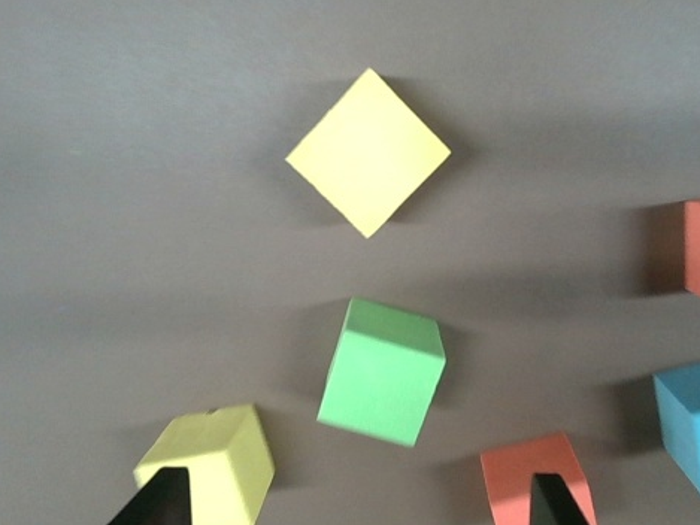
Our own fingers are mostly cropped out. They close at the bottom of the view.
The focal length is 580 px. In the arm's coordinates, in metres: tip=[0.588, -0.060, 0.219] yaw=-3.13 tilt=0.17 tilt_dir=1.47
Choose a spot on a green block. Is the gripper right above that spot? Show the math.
Green block: at (387, 366)
Spot straight below the gripper: (387, 291)
Gap right in the picture ≈ 0.001 m
Gap up in the picture ≈ -0.028 m
Picture right, in the arm's axes = (cos(yaw), sin(yaw)) = (cos(-3.13), sin(-3.13)) = (-1.000, -0.012)
Picture up, in the arm's axes = (-sin(yaw), cos(yaw)) = (0.012, -1.000)
Move = gap right × picture right + gap up × picture up = 0.001 × (-1.000, -0.012) + (-0.028) × (0.012, -1.000) = (-0.001, 0.028) m
Target = tip + move = (0.588, -0.060) + (-0.001, 0.028) = (0.587, -0.032) m
Distance to move = √((-0.001)² + 0.028²) = 0.028 m
Lined up (within 0.02 m)? 0.028 ≥ 0.02, so no
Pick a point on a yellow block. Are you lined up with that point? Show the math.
Yellow block: at (370, 151)
Spot straight below the gripper: (387, 291)
Gap right in the picture ≈ -0.004 m
Gap up in the picture ≈ 0.093 m
Picture right, in the arm's axes = (cos(yaw), sin(yaw)) = (cos(-3.13), sin(-3.13)) = (-1.000, -0.012)
Picture up, in the arm's axes = (-sin(yaw), cos(yaw)) = (0.012, -1.000)
Move = gap right × picture right + gap up × picture up = -0.004 × (-1.000, -0.012) + 0.093 × (0.012, -1.000) = (0.005, -0.093) m
Target = tip + move = (0.588, -0.060) + (0.005, -0.093) = (0.593, -0.153) m
Distance to move = √(0.005² + (-0.093)²) = 0.093 m
Lined up (within 0.02 m)? 0.093 ≥ 0.02, so no
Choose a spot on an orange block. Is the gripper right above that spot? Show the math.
Orange block: at (509, 467)
Spot straight below the gripper: (387, 291)
Gap right in the picture ≈ 0.080 m
Gap up in the picture ≈ -0.119 m
Picture right, in the arm's axes = (cos(yaw), sin(yaw)) = (cos(-3.13), sin(-3.13)) = (-1.000, -0.012)
Picture up, in the arm's axes = (-sin(yaw), cos(yaw)) = (0.012, -1.000)
Move = gap right × picture right + gap up × picture up = 0.080 × (-1.000, -0.012) + (-0.119) × (0.012, -1.000) = (-0.081, 0.118) m
Target = tip + move = (0.588, -0.060) + (-0.081, 0.118) = (0.507, 0.058) m
Distance to move = √((-0.081)² + 0.118²) = 0.143 m
Lined up (within 0.02 m)? 0.143 ≥ 0.02, so no
